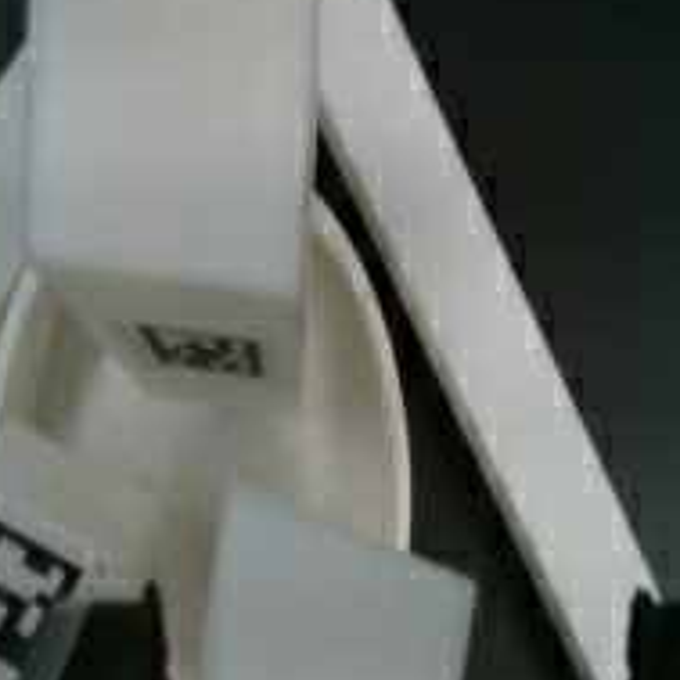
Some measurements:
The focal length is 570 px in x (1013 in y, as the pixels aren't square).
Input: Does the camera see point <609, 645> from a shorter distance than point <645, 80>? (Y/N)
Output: Y.
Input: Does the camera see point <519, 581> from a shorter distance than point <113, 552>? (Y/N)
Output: N.
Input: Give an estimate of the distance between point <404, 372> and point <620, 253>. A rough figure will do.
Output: 7 cm.
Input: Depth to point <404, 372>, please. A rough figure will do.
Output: 17 cm.
